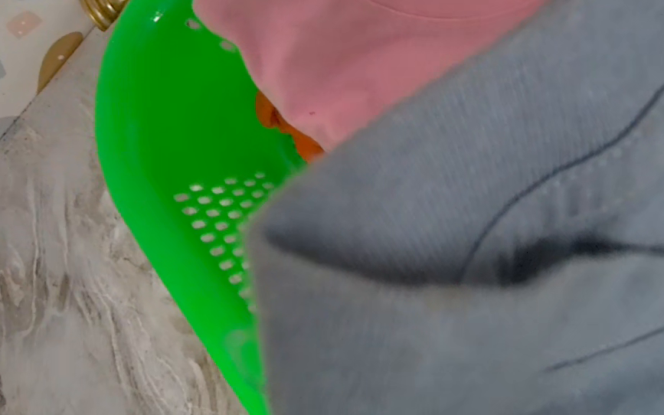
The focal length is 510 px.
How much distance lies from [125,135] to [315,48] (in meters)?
0.09

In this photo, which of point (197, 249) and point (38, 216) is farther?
point (38, 216)

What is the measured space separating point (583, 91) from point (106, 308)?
356 mm

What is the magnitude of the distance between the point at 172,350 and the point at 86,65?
0.19 meters

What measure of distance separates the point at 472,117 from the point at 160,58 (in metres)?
0.20

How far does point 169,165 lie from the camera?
0.25 metres

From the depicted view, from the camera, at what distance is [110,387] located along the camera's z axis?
1.209 ft

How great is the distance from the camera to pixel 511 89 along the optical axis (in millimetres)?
69

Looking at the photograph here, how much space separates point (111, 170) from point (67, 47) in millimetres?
185

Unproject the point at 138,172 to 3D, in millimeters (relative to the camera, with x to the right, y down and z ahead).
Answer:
(-82, -15, 239)

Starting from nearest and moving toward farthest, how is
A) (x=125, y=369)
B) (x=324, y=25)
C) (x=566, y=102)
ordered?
1. (x=566, y=102)
2. (x=324, y=25)
3. (x=125, y=369)

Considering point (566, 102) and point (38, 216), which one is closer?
point (566, 102)

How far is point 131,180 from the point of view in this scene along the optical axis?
239mm

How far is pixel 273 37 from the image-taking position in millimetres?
225

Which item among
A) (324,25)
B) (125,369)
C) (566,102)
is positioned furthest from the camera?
(125,369)

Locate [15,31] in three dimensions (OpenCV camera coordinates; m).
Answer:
(-0.197, -0.106, 0.351)

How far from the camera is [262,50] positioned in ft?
0.75

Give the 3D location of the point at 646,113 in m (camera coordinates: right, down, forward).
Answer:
(0.050, -0.014, 0.075)

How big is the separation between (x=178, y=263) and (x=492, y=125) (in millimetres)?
186

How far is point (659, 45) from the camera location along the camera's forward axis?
72 millimetres

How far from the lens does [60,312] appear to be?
0.38m

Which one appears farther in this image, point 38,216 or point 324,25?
point 38,216

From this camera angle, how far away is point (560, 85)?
70 mm
